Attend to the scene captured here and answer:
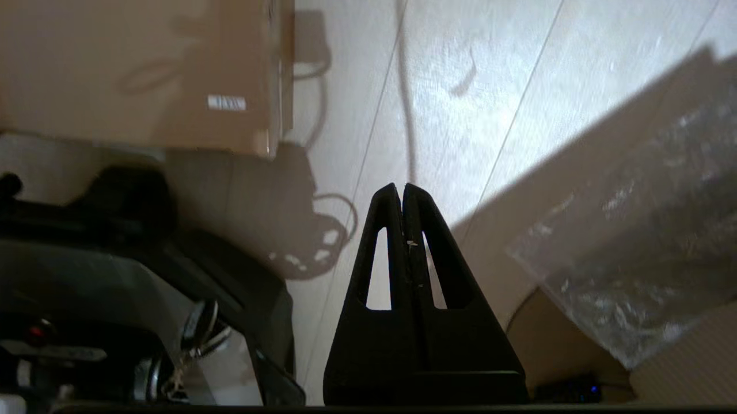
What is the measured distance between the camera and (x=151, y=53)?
0.38 metres

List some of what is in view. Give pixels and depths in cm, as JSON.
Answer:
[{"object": "shoebox", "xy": [133, 62], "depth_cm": 37.8}]

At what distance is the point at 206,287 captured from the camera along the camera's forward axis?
0.42m

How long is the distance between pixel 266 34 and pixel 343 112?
0.632 feet

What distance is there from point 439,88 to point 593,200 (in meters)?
0.32

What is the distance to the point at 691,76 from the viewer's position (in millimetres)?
516

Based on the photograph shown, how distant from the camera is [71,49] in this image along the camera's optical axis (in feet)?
1.22

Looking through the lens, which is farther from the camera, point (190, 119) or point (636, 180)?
point (636, 180)

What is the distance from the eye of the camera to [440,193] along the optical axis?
60.5 centimetres

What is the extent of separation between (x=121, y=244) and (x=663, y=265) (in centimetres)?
78.3

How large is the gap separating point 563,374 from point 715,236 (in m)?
0.36

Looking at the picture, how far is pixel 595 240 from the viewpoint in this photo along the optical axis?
24.61 inches

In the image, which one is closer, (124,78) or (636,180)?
(124,78)

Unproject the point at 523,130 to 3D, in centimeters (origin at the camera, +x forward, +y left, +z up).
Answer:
(55.6, -23.0, 11.8)

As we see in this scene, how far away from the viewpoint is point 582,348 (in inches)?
27.54

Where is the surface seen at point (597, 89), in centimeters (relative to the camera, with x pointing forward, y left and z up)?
(52.6, -32.5, 17.1)

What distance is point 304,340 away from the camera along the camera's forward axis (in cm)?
73.5

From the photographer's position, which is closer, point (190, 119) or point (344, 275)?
point (190, 119)
